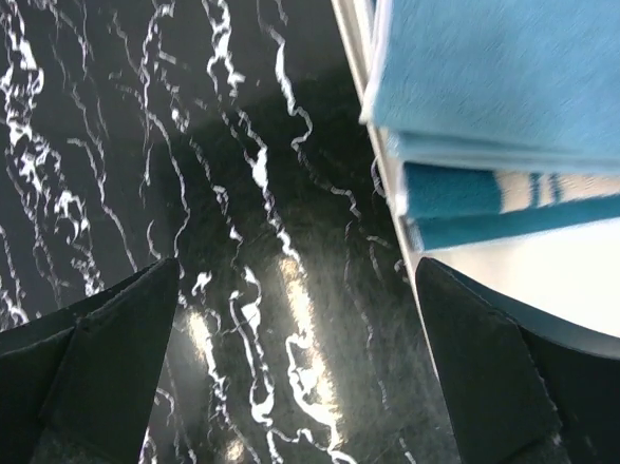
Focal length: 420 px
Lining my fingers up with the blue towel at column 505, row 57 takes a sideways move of four inches right.
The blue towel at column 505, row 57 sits seven inches from the camera.
